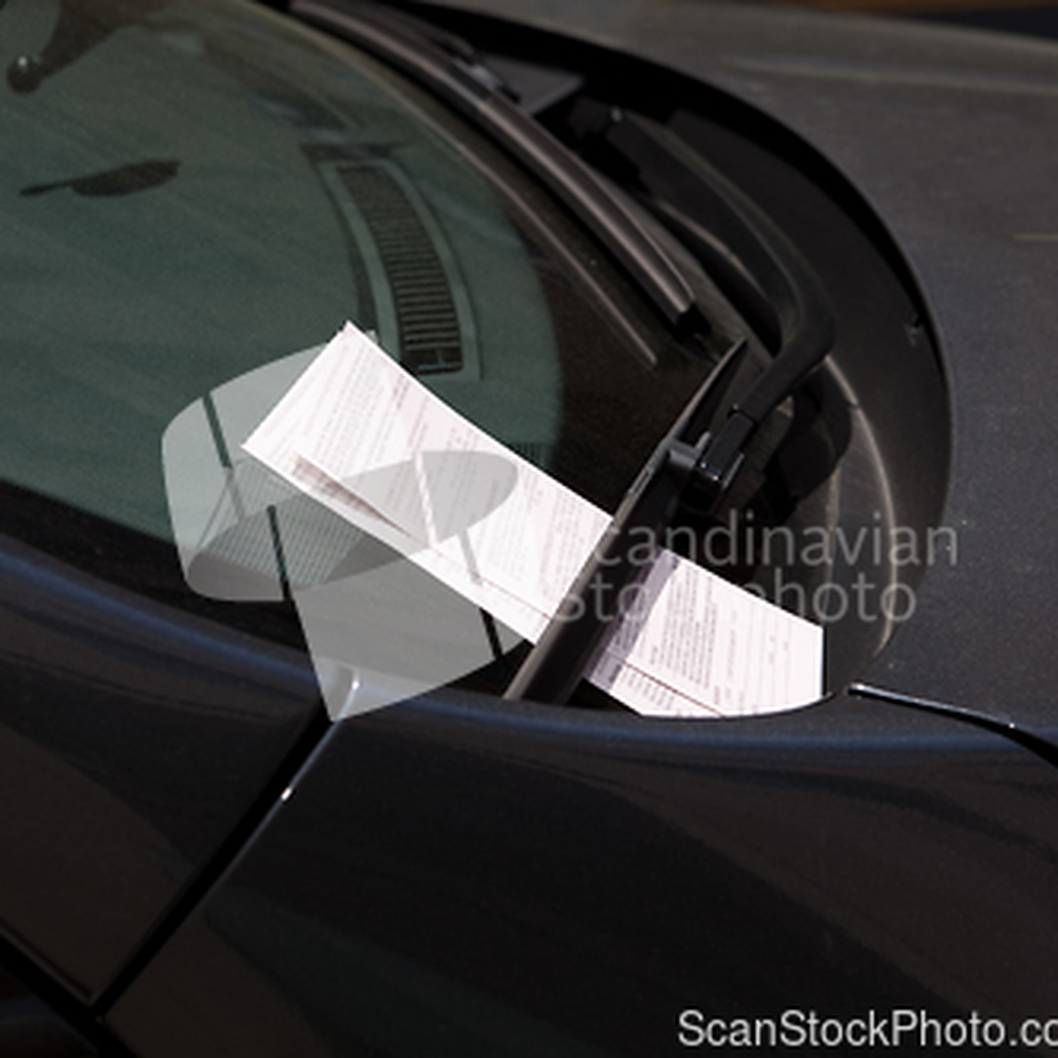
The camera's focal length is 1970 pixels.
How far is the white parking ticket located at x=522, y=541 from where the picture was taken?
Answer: 67.8 cm.
